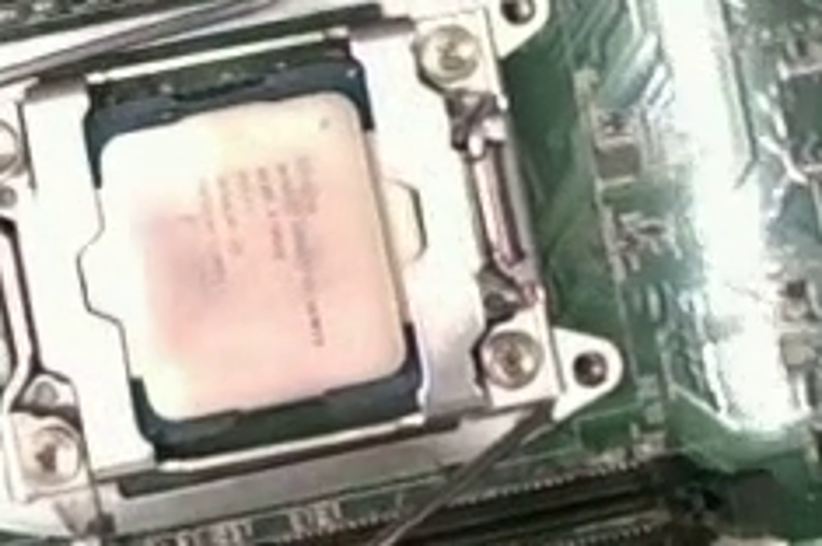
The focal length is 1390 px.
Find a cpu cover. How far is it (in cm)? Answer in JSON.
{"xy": [449, 239], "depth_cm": 20.4}
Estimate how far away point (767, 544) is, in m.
0.195
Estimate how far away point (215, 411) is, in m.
0.202
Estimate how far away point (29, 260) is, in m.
0.203
